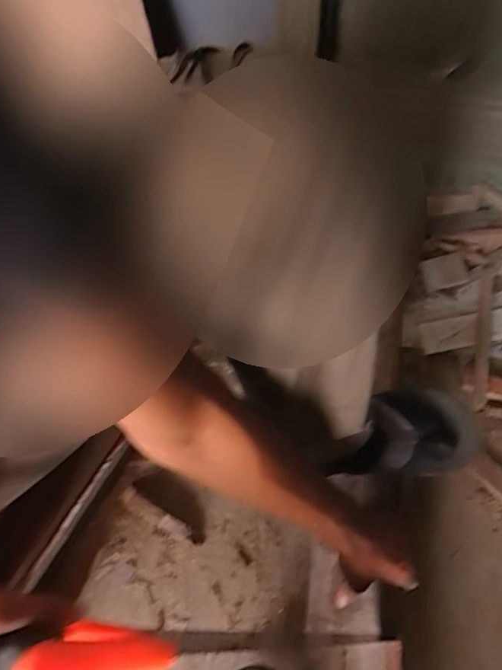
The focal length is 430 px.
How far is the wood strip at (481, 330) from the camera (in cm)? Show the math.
Edge pixels: (488, 268), (477, 411)
Physical span: about 25.6 cm
Span in the image = sqrt((488 - 477)^2 + (411 - 268)^2) = 143 px
Distance = focal length * physical span / span in the image = 430 * 25.6 / 143 = 77.0 cm
